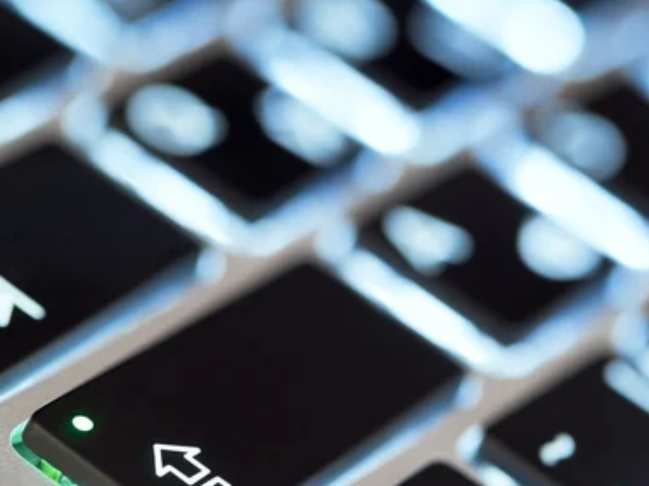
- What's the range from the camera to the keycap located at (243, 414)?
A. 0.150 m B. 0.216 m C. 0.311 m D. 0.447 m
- A
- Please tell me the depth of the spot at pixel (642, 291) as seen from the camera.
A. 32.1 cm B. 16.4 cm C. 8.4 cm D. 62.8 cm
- B
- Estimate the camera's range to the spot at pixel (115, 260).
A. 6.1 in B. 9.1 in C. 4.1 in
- A
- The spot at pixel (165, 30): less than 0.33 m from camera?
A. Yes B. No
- A
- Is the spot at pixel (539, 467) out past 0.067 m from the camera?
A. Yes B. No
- A
